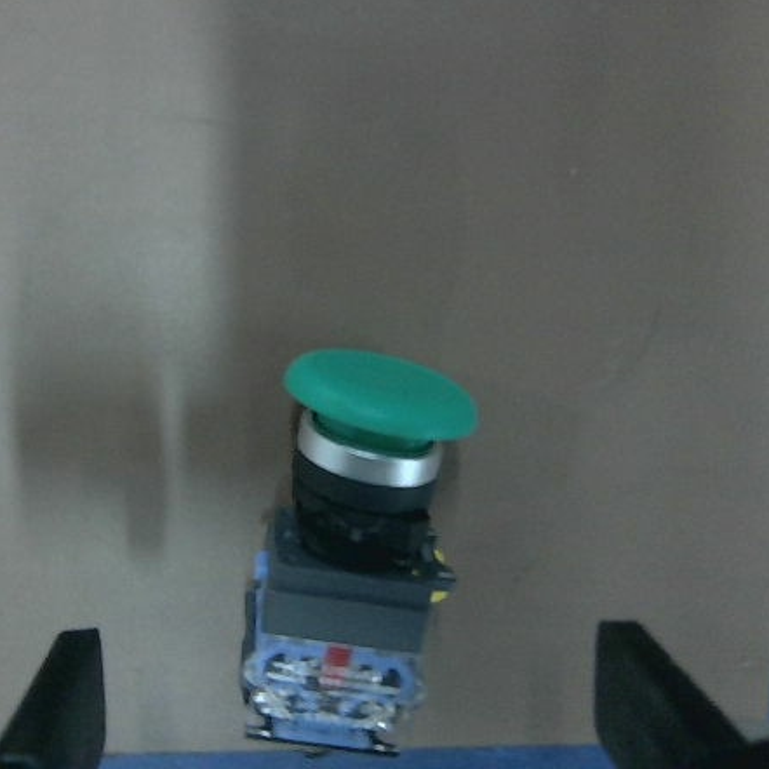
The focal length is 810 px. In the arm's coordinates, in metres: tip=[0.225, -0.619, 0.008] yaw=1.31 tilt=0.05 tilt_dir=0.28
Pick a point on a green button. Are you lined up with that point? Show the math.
Green button: at (366, 534)
Spot straight below the gripper: (341, 637)
Offset right in the image ≈ 0.005 m
Offset up in the image ≈ 0.021 m
Image right, in the arm's axes = (cos(yaw), sin(yaw)) = (cos(1.31), sin(1.31)) = (0.258, 0.966)
Image up, in the arm's axes = (-sin(yaw), cos(yaw)) = (-0.966, 0.258)
Move = offset right × image right + offset up × image up = 0.005 × (0.258, 0.966) + 0.021 × (-0.966, 0.258) = (-0.019, 0.010) m
Goal = tip + move = (0.225, -0.619) + (-0.019, 0.010) = (0.206, -0.609) m
Distance to move = √((-0.019)² + 0.010²) = 0.021 m
Lined up (within 0.02 m)? 0.021 ≥ 0.02, so no
